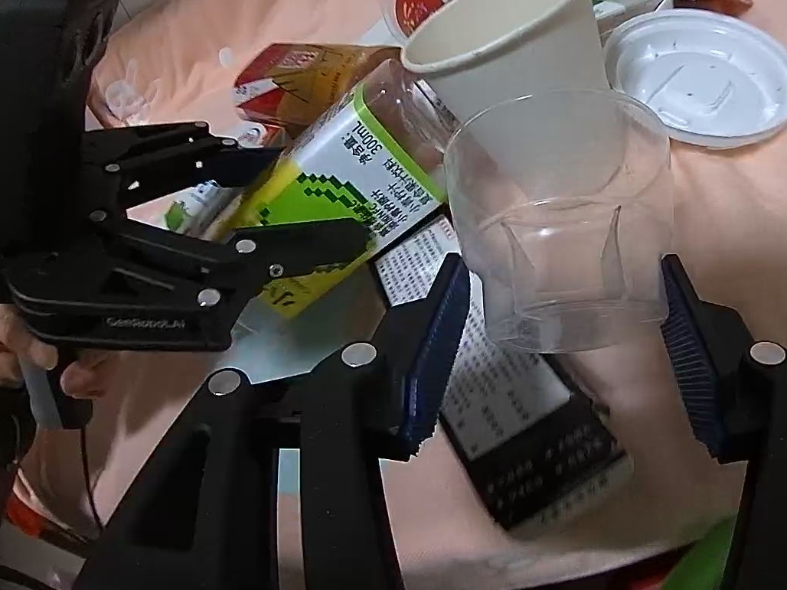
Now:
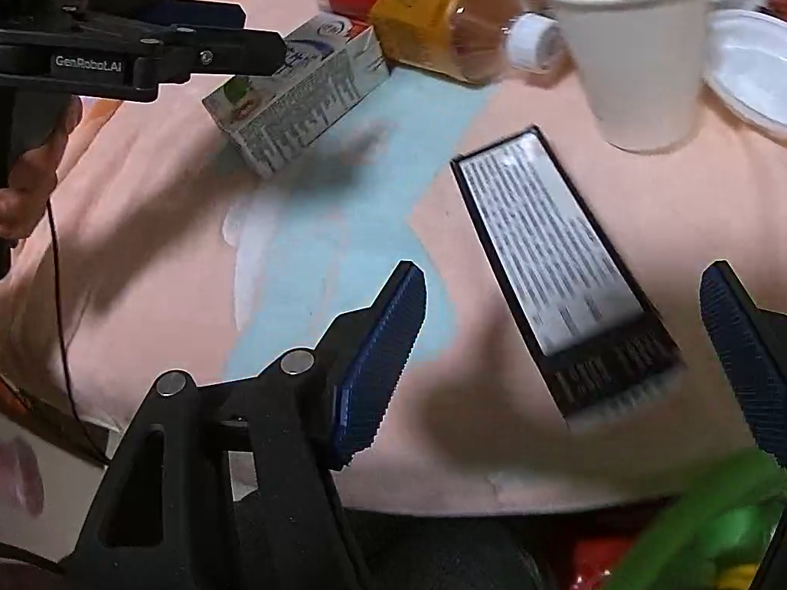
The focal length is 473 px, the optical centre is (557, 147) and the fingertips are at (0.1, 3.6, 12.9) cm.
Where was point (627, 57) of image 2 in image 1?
[508, 114]
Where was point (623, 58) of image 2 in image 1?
[505, 116]
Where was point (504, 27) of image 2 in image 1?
[399, 103]
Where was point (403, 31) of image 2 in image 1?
[308, 128]
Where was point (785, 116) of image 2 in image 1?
[724, 121]
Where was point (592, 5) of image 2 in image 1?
[452, 67]
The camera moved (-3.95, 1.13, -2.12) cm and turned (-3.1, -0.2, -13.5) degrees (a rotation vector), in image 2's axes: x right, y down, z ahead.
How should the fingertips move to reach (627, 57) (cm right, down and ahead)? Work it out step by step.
In image 1: (508, 114)
Lens distortion: small
Corrected for the turn = (508, 114) rotated by (3.1, 0.2, 13.5) degrees = (521, 78)
Disparity in x = 521 - 627 = -106 px
Pixels from centre = 521 - 557 = -36 px
Depth = (focal length · move right - pixels from centre · move ahead) / disparity = (473 · (-3.95) - (-36) · (-2.12)) / (-106) = (-1868.35 - 76.32) / (-106) = -1944.67 / (-106) = 18.3 cm
Right of the camera = (x - centre x) · depth / focal length = (627 - 557) · 18.3 / 473 = 2.7 cm
Down from the camera = (y - centre y) · depth / focal length = (57 - 147) · 18.3 / 473 = -3.5 cm
Offset = (right, down, depth) - fingertips = (2.7, -3.5, 18.3) - (0.1, 3.6, 12.9) = (2.6, -7.1, 5.4) cm
Would the fingertips close on that exact spot? no
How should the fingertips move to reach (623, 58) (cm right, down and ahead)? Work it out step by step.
In image 1: (505, 116)
Lens distortion: small
Corrected for the turn = (505, 116) rotated by (3.1, 0.2, 13.5) degrees = (518, 79)
Disparity in x = 518 - 623 = -105 px
Pixels from centre = 518 - 557 = -39 px
Depth = (focal length · move right - pixels from centre · move ahead) / disparity = (473 · (-3.95) - (-39) · (-2.12)) / (-105) = (-1868.35 - 82.68) / (-105) = -1951.03 / (-105) = 18.6 cm
Right of the camera = (x - centre x) · depth / focal length = (623 - 557) · 18.6 / 473 = 2.6 cm
Down from the camera = (y - centre y) · depth / focal length = (58 - 147) · 18.6 / 473 = -3.5 cm
Offset = (right, down, depth) - fingertips = (2.6, -3.5, 18.6) - (0.1, 3.6, 12.9) = (2.5, -7.1, 5.7) cm
Would the fingertips close on that exact spot? no
